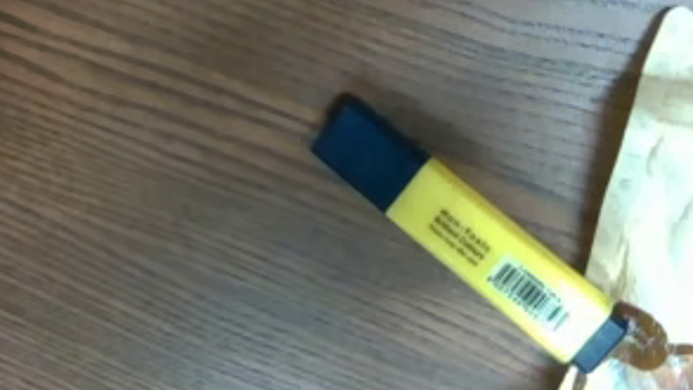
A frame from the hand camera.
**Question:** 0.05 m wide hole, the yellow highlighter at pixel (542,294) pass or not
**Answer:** Yes

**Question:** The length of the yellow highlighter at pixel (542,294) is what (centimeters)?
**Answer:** 11.7

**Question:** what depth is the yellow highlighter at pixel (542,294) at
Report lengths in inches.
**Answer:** 9.8

